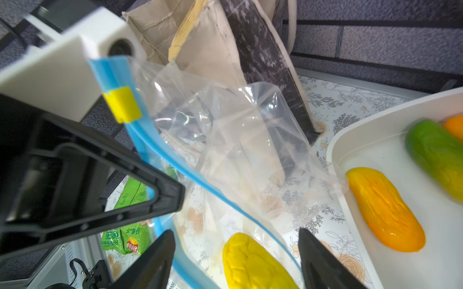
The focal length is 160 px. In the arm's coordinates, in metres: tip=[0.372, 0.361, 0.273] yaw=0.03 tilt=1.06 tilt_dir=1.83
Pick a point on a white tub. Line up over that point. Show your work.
White tub: at (369, 145)
Where the gripper would land: (286, 248)
Offset right in the image: about 0.179 m
Offset up in the image: about 0.160 m
Image right, in the arm's axes = (cos(yaw), sin(yaw)) = (cos(0.03), sin(0.03)) = (1.000, 0.030)
Image up, in the arm's axes = (-sin(yaw), cos(yaw)) = (-0.030, 1.000)
Move = offset right * image right + offset up * image up = 0.179 * (1.000, 0.030) + 0.160 * (-0.030, 1.000) = (0.174, 0.165) m
New position = tip + move = (0.372, 0.361) + (0.174, 0.165) = (0.546, 0.526) m
Length of the move = sqrt(0.174^2 + 0.165^2) = 0.240 m
Lined up to begin with (within 0.02 m)? 0.240 >= 0.02, so no
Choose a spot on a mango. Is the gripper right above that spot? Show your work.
Mango: at (393, 223)
Where the gripper would land: (286, 248)
Offset right in the image: about 0.153 m
Offset up in the image: about 0.027 m
Image right, in the arm's axes = (cos(yaw), sin(yaw)) = (cos(0.03), sin(0.03)) = (1.000, 0.030)
Image up, in the arm's axes = (-sin(yaw), cos(yaw)) = (-0.030, 1.000)
Move = offset right * image right + offset up * image up = 0.153 * (1.000, 0.030) + 0.027 * (-0.030, 1.000) = (0.152, 0.032) m
New position = tip + move = (0.372, 0.361) + (0.152, 0.032) = (0.524, 0.393) m
Length of the move = sqrt(0.152^2 + 0.032^2) = 0.155 m
Lined up (within 0.02 m)? 0.155 >= 0.02, so no
